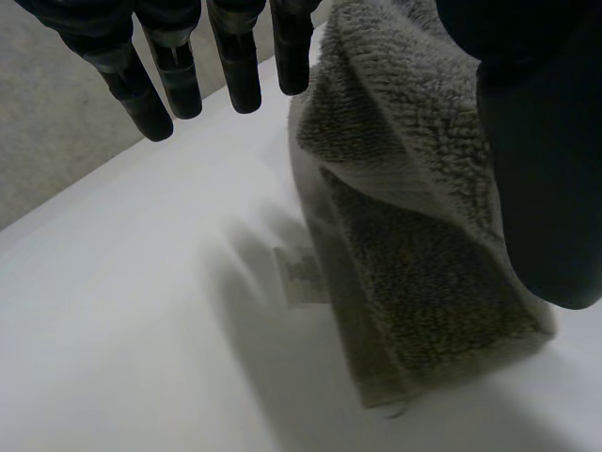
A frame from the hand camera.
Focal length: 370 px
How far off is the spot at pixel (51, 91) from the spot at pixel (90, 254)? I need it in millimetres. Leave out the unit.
385

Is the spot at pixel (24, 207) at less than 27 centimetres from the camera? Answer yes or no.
no

